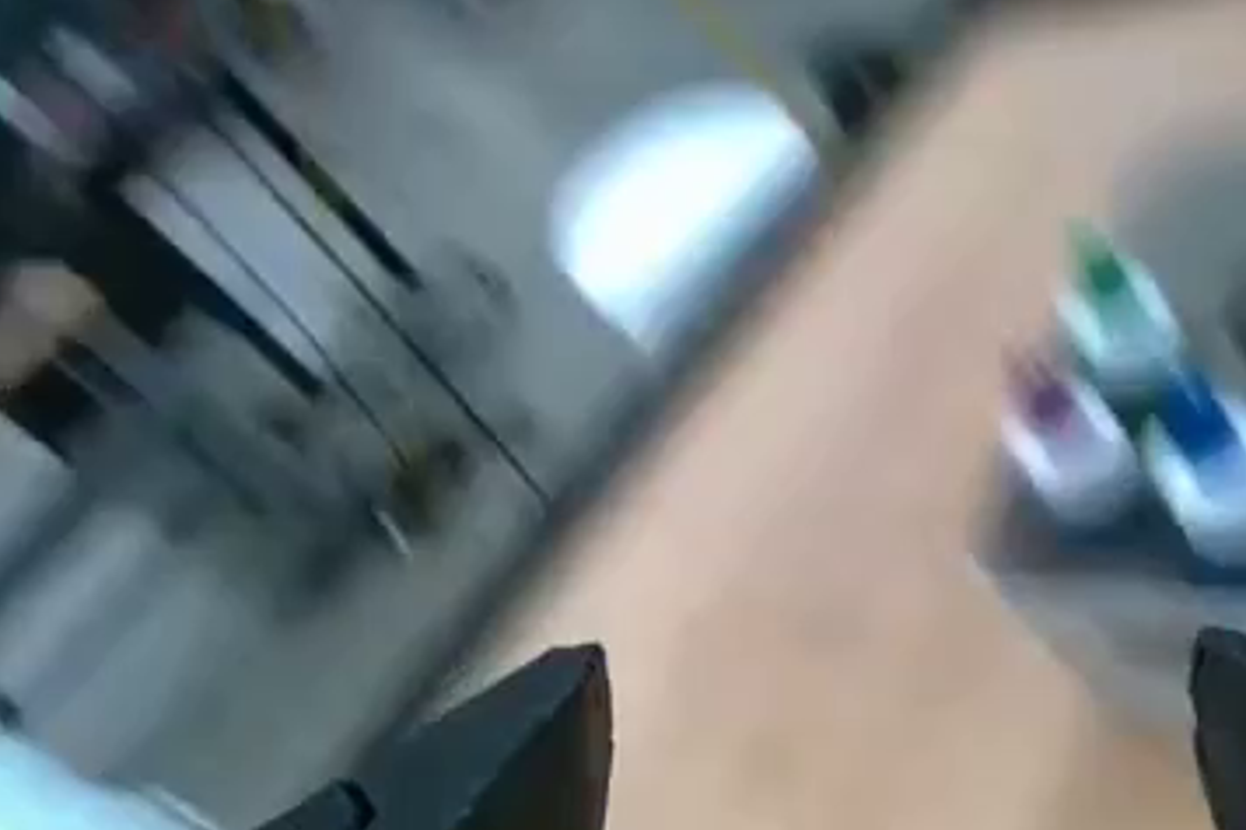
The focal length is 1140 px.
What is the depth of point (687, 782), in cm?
42.8
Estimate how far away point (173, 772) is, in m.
2.330
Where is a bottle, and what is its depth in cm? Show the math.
Position in the image: (1069, 450)
Opposite edges: (1025, 485), (1104, 405)
Span in the image = √((1104 − 1025)² + (485 − 405)²) = 112 px
True span ≈ 2.9 cm
Distance from the camera = focal length × true span / span in the image = 1140 × 2.9 / 112 = 29.5 cm
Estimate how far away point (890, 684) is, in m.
0.411
